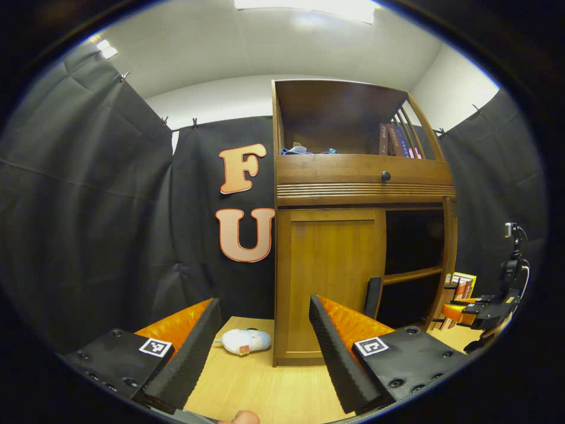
I'm checking: the spot at pixel (299, 250) further than 20cm from the camera? -> yes
I'm checking: the spot at pixel (272, 251) further than 70cm from the camera? -> yes
I'm checking: the spot at pixel (229, 317) further than 200cm from the camera? -> no
I'm checking: the spot at pixel (206, 123) further than 200cm from the camera? -> no
I'm checking: the spot at pixel (135, 111) further than 30cm from the camera? -> yes
I'm checking: the spot at pixel (180, 128) further than 300cm from the camera? -> no
